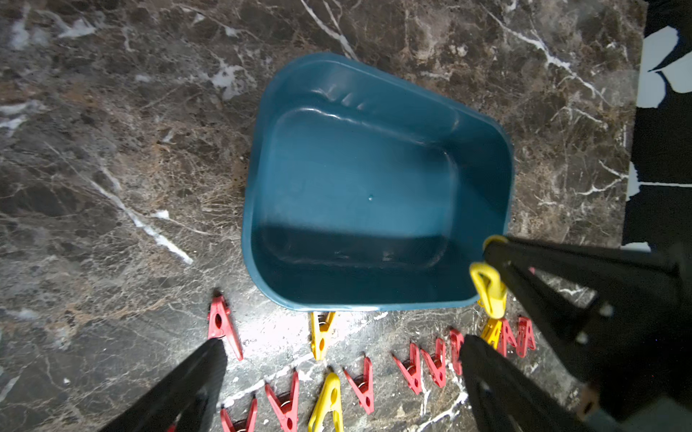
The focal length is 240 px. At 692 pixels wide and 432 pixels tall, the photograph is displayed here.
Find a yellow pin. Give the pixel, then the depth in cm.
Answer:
(487, 288), 17.6 cm

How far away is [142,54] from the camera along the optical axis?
0.574 feet

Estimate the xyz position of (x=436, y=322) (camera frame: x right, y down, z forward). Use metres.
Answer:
(0.122, 0.134, 0.307)

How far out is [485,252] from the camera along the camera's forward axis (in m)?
0.18

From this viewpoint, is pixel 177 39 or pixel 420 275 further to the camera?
pixel 420 275

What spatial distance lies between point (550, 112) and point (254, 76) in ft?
1.38

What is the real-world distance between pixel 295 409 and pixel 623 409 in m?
0.23

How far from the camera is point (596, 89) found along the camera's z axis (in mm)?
405

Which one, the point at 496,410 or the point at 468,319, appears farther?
the point at 468,319

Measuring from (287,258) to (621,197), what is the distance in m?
0.64

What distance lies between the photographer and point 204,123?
19.3 cm

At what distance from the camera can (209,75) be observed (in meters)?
0.19

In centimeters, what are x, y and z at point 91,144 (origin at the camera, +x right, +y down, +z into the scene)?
(-17.3, -4.2, 16.8)

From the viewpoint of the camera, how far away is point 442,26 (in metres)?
0.27

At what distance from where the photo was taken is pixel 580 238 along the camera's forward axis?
1.383ft

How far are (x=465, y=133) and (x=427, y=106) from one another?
0.07 m

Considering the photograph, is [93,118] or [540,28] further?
[540,28]

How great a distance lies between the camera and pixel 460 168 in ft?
0.94
